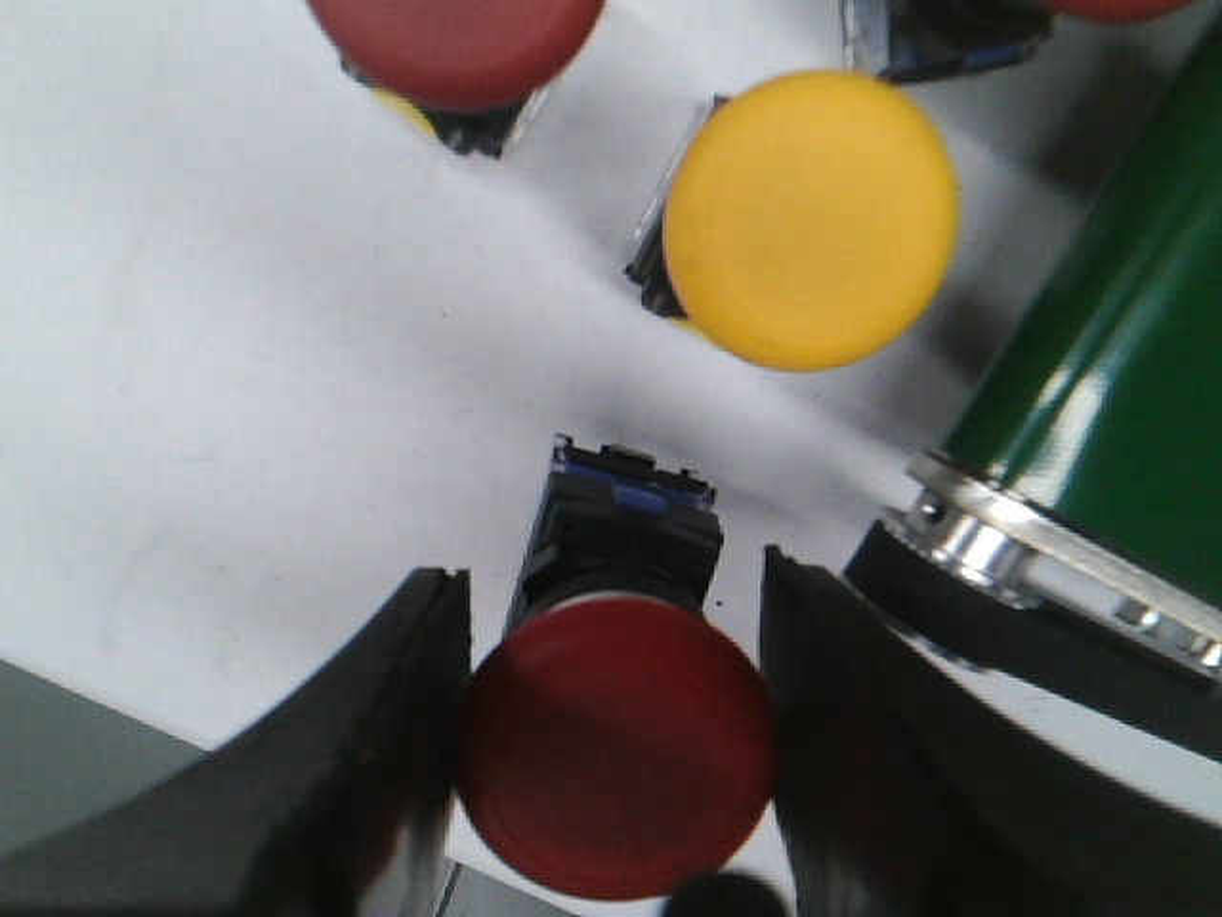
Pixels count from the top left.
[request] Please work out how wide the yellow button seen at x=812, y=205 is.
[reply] 3.8 cm
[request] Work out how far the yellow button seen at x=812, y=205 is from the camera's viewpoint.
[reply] 12.1 cm
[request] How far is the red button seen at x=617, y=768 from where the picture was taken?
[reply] 10.6 cm
